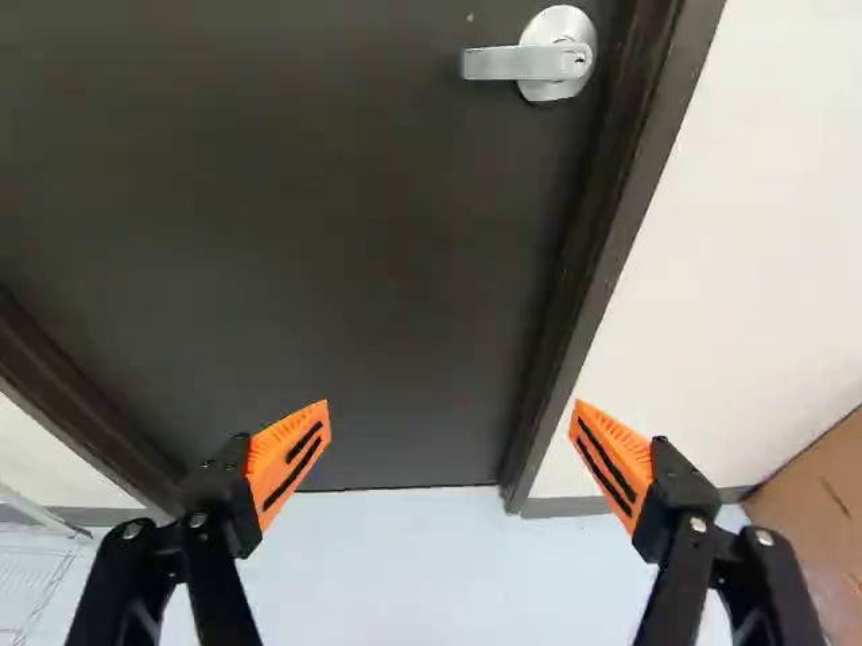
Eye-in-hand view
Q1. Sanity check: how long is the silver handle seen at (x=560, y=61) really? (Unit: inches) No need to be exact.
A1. Roughly 5 in.

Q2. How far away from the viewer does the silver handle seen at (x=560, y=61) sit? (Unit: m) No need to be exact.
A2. Roughly 0.29 m.

